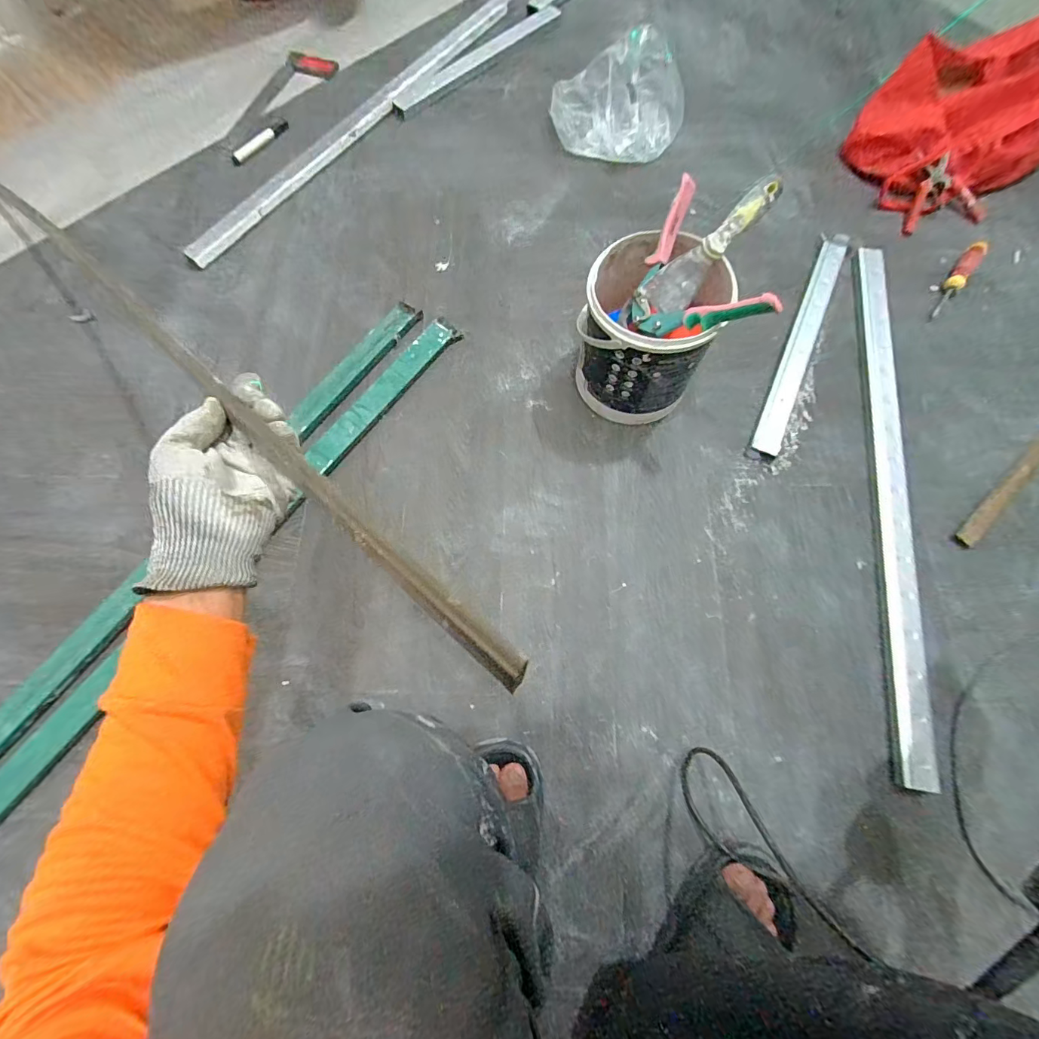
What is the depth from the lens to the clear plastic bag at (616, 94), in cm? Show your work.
Edges: (636, 25), (636, 164)
True size across the view ≈ 26.4 cm
Apparent size = 164 − 25 = 139 px
Focal length ≈ 450 px
Depth = focal length × true size / apparent size = 450 × 26.4 / 139 = 85.5 cm
